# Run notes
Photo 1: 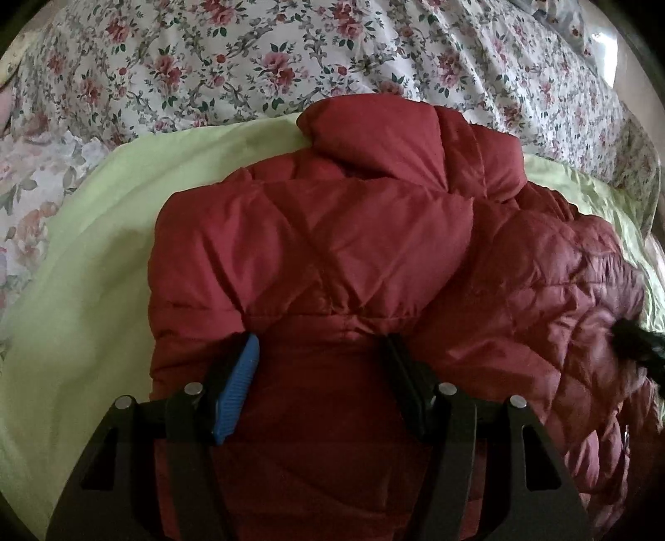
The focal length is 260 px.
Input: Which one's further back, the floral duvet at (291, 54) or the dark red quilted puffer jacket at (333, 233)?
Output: the floral duvet
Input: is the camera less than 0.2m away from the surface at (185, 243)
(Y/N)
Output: Y
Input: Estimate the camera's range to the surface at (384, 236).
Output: 0.115m
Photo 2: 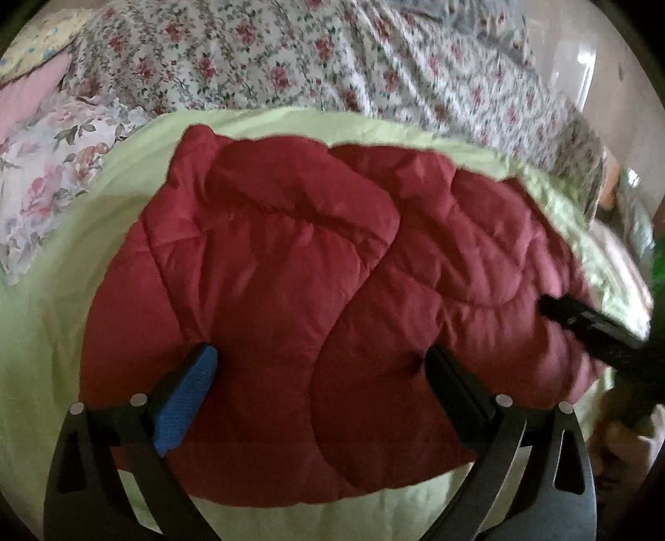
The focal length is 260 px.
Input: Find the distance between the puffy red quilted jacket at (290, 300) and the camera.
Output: 0.123m
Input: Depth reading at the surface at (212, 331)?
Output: 0.110m
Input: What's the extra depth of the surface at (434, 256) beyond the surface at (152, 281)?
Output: 0.030m
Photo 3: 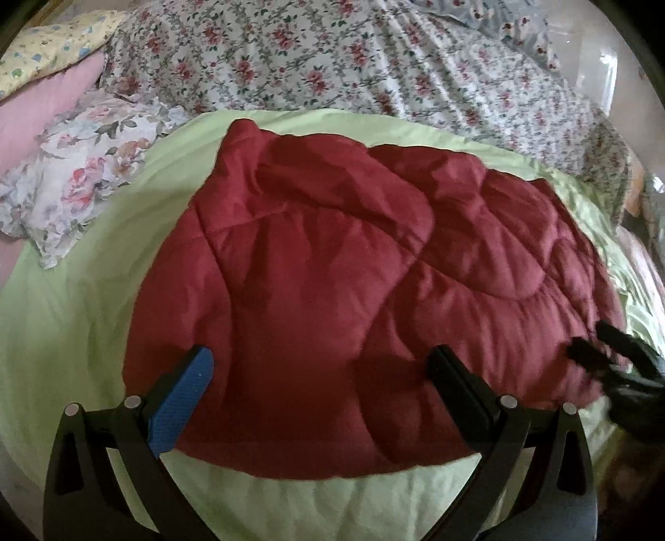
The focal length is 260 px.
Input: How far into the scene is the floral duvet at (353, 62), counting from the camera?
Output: 0.366m
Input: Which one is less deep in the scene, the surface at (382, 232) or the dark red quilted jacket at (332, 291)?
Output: the dark red quilted jacket at (332, 291)
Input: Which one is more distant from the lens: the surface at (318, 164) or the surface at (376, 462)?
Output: the surface at (318, 164)
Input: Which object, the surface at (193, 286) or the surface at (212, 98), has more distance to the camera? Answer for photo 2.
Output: the surface at (212, 98)
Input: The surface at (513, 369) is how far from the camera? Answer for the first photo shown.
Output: 0.087m
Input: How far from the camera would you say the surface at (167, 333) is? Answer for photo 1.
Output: 0.101m
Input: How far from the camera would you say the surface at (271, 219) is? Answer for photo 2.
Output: 0.154m
